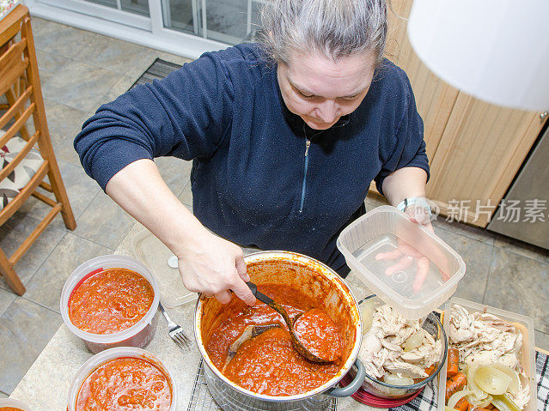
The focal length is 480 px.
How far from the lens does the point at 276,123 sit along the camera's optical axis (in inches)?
44.4

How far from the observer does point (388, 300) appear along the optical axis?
3.15 ft

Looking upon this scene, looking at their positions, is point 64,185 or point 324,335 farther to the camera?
point 64,185

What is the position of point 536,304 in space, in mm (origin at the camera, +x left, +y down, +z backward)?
(-1297, 490, -2410)

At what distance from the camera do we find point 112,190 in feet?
3.21

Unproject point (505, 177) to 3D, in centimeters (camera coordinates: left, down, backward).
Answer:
(-109, -13, -230)

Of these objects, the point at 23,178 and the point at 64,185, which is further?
the point at 64,185

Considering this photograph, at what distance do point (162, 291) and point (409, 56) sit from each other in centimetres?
148

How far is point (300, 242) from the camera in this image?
1343mm

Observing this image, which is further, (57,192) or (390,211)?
(57,192)

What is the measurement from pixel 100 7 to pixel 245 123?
2.87m

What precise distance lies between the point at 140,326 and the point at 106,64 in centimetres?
269

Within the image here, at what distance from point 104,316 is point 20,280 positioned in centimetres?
148

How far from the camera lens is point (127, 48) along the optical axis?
336cm

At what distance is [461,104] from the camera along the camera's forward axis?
82.1 inches

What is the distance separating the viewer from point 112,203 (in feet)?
8.54

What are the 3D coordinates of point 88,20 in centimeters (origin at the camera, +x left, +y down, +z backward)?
(136, -135, -348)

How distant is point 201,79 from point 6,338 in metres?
1.67

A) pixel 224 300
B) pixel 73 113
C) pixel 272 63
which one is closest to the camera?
pixel 224 300

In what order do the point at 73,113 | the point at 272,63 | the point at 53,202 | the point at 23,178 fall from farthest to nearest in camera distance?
1. the point at 73,113
2. the point at 53,202
3. the point at 23,178
4. the point at 272,63

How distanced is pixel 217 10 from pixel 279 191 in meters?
2.43

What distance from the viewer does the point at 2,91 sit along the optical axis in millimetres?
1655

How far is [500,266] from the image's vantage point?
2535 mm
